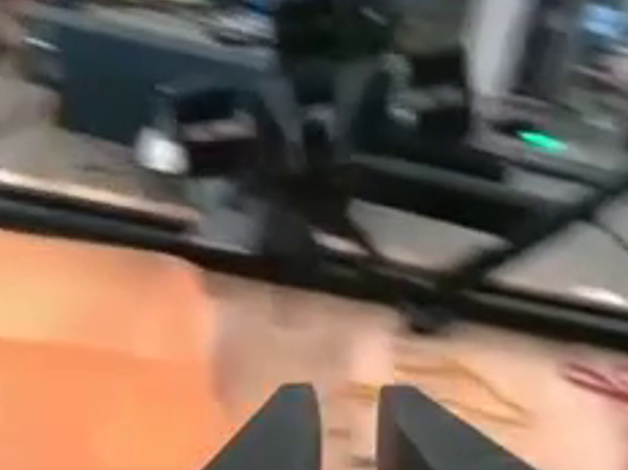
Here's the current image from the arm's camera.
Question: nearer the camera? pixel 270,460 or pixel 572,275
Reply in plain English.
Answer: Of pixel 572,275 and pixel 270,460, the one nearer the lens is pixel 270,460.

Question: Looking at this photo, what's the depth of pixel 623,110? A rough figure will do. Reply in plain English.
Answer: The depth at pixel 623,110 is 365 cm.

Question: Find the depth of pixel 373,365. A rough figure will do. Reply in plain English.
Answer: From where the picture was taken, pixel 373,365 is about 52 cm away.

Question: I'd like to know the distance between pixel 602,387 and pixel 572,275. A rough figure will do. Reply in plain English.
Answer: Going straight from pixel 602,387 to pixel 572,275 covers 16 cm.

